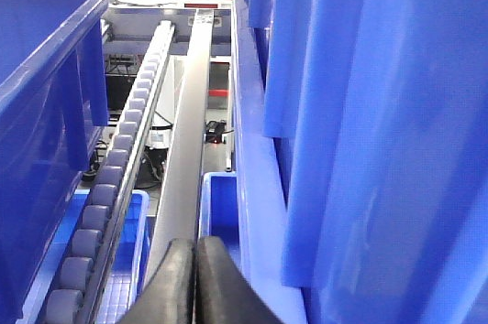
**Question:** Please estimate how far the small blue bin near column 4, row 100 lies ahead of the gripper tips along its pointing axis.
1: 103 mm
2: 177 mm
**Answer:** 2: 177 mm

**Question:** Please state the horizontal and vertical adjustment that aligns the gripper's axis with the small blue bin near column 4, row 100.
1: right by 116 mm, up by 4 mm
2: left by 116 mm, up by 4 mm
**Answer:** 2: left by 116 mm, up by 4 mm

